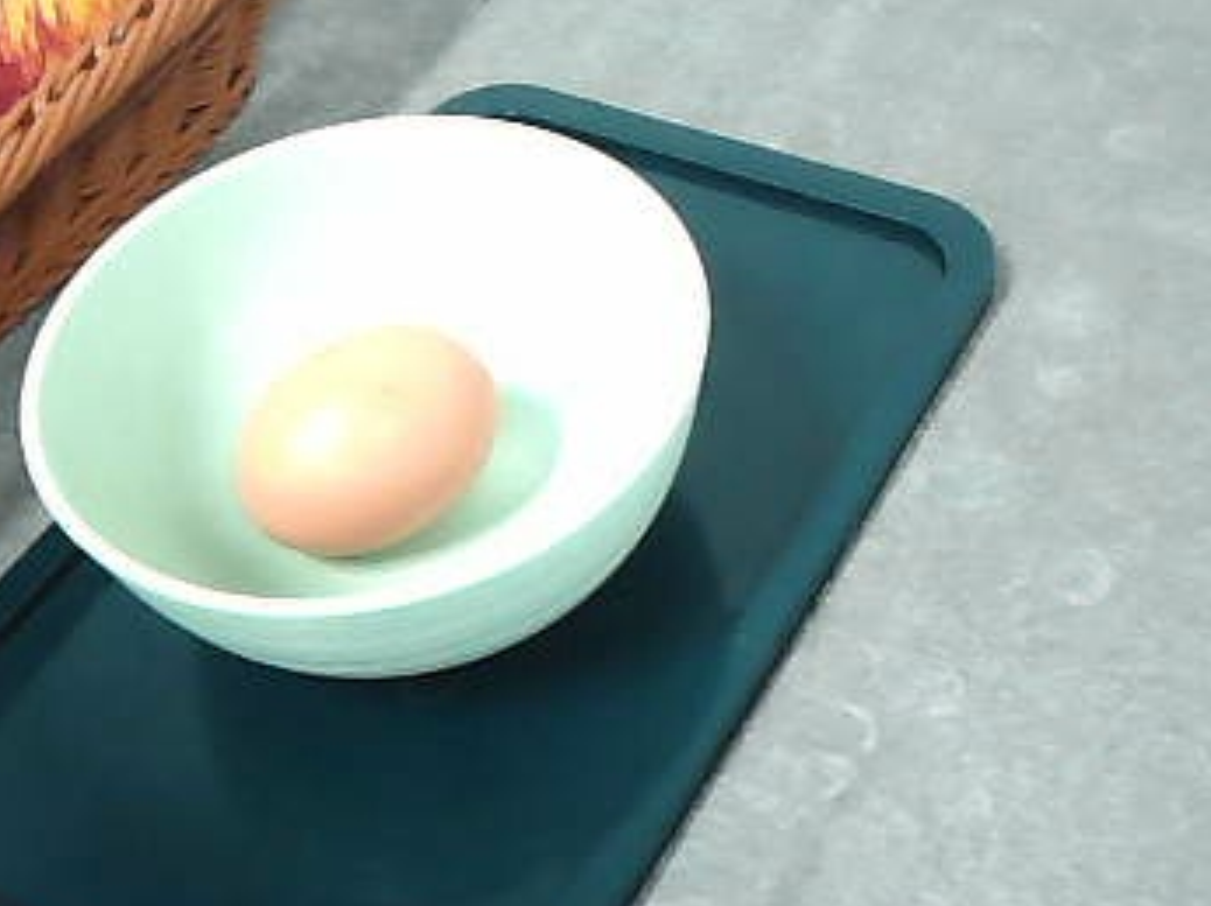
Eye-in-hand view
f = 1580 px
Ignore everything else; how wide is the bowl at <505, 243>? 5.1 inches
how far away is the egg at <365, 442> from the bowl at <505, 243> 2.2 inches
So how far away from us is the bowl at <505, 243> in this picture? 13.6 inches
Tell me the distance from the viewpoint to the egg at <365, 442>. 12.8 inches
